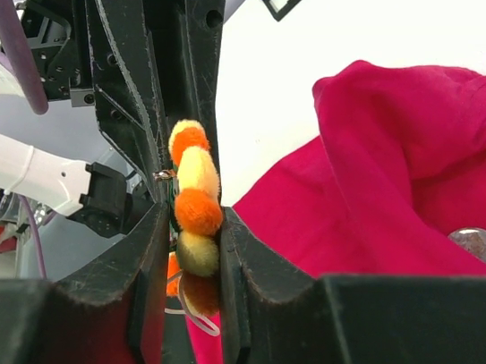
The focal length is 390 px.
Query: Would tapping the red cloth seen at column 439, row 156 from the left move it closer to the middle of the image?
Result: No
Query: Sideways bump of the round mottled metal disc with the gripper: trailing edge is left or right, camera view?
Result: Left
